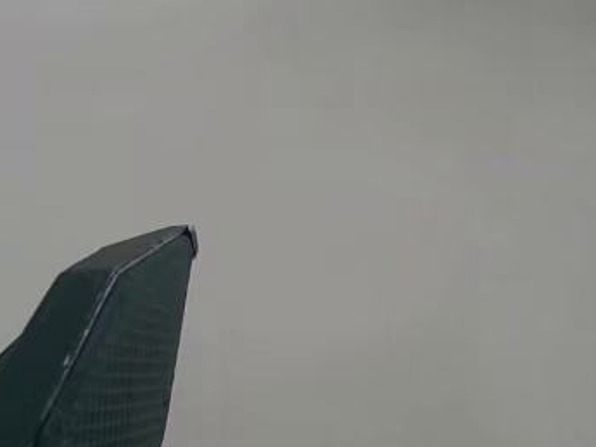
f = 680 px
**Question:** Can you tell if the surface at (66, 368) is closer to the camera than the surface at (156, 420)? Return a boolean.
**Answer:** true

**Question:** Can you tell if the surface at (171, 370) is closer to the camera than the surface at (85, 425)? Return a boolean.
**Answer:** false

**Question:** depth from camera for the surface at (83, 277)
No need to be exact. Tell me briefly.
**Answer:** About 75 mm.

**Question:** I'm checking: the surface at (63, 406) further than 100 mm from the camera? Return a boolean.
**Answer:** false

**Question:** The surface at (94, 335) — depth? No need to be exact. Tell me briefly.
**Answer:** That's 67 mm.

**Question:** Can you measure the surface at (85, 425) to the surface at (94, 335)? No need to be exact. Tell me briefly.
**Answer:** Roughly 8 mm in a straight line.

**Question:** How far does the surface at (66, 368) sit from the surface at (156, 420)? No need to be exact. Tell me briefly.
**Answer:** approx 24 mm

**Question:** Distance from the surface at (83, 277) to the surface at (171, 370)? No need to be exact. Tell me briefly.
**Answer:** Around 22 mm.

